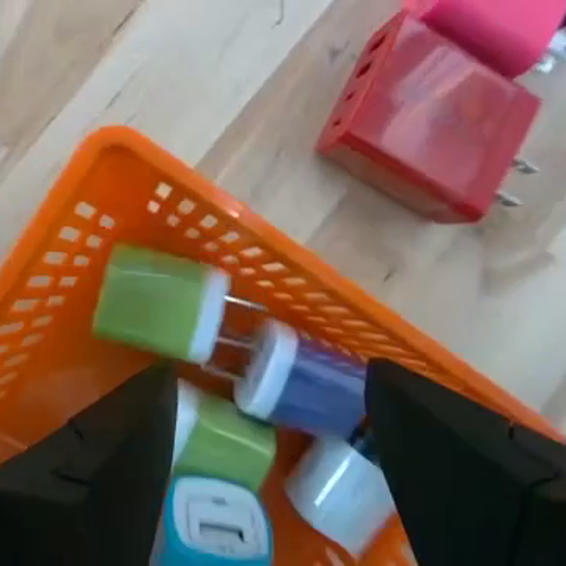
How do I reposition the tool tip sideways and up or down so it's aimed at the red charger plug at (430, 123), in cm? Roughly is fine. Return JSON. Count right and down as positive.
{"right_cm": 5, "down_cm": -5}
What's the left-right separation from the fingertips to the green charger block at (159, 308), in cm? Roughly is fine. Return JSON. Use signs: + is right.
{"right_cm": -3}
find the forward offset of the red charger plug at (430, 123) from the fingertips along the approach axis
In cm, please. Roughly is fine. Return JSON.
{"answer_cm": 7}
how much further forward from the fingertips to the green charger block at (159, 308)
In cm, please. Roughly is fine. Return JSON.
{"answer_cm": 4}
